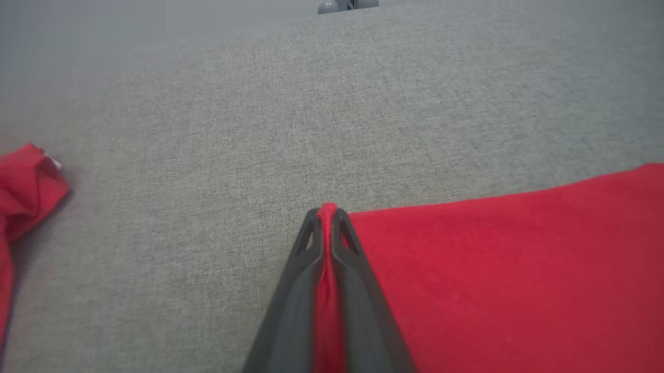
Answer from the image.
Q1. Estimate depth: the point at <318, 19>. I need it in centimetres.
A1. 21.4

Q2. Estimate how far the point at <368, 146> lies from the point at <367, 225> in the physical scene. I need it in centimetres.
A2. 4.5

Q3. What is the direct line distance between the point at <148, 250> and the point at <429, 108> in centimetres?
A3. 16.0

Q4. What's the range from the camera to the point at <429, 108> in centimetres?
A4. 14.8

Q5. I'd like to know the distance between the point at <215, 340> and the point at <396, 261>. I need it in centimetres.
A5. 7.4

